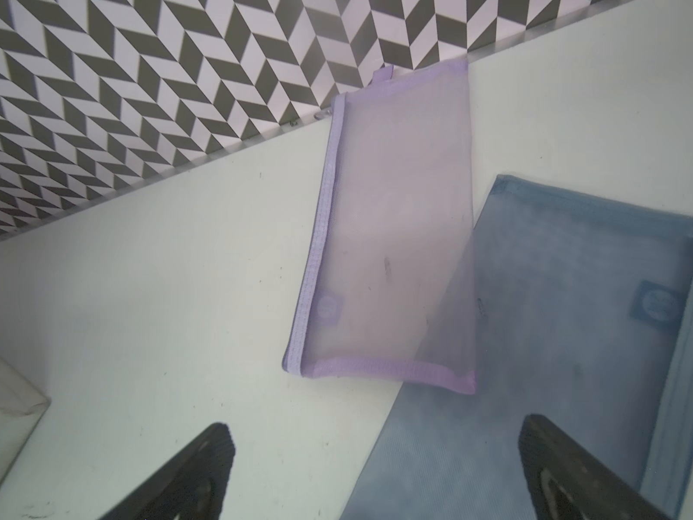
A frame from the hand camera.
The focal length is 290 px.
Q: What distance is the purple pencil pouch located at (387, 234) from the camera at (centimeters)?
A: 20.6 cm
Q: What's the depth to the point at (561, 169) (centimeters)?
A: 18.2 cm
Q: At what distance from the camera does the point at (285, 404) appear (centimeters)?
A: 18.7 cm
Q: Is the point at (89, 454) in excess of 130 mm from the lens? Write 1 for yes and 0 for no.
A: 1
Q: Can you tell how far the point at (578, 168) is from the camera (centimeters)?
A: 17.9 cm
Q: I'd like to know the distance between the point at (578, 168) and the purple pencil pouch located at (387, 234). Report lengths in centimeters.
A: 12.4 cm
